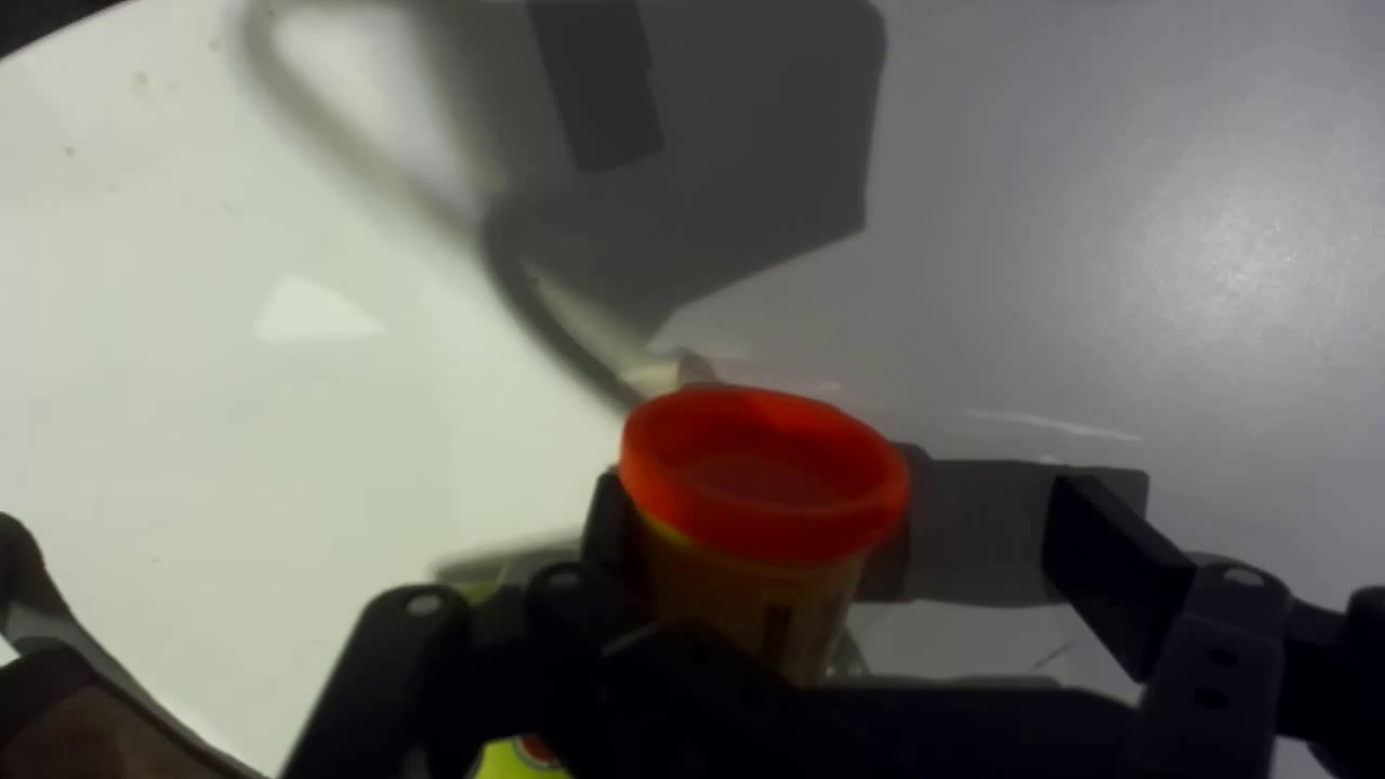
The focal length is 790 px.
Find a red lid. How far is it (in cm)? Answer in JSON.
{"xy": [763, 477], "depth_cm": 14.9}
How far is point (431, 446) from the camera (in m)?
0.18
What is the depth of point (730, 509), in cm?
13.0
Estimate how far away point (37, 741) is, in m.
0.19
